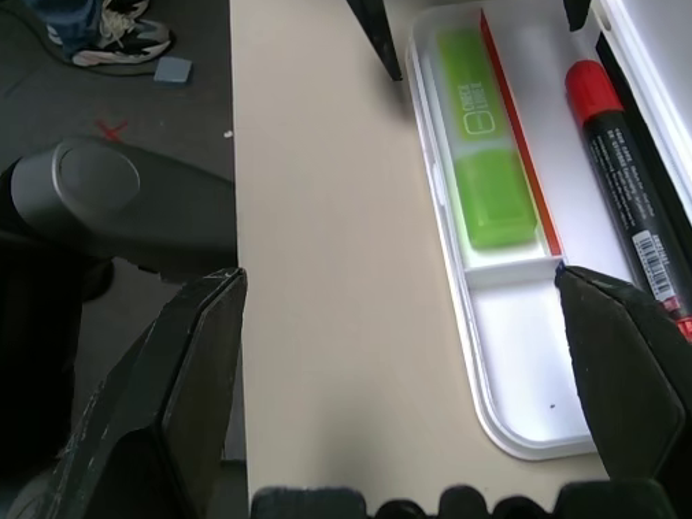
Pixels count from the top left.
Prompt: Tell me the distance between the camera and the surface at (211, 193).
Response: 461 millimeters

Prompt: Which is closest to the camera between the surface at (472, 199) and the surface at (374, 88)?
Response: the surface at (472, 199)

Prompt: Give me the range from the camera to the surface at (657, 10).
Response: 208 millimeters

